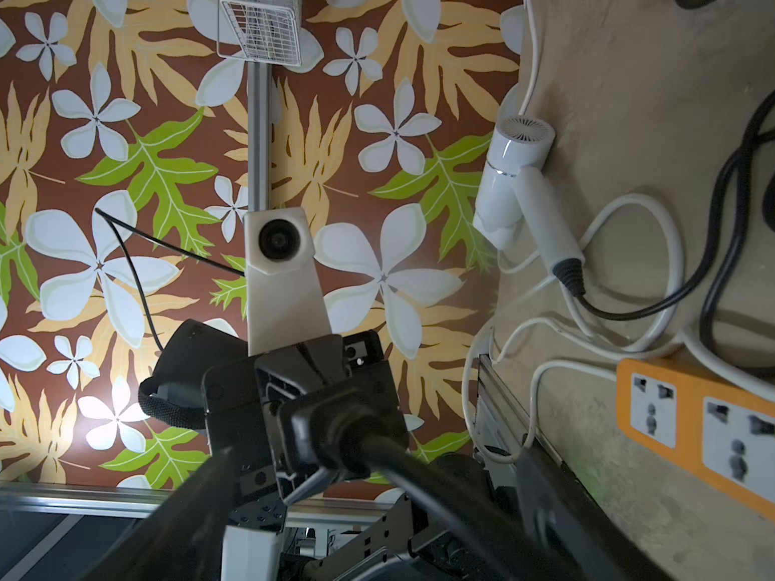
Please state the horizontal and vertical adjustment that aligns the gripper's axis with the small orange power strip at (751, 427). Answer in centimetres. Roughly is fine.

Right by 17 cm and down by 4 cm.

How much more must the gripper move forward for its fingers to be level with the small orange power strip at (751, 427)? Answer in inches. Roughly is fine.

2 in.

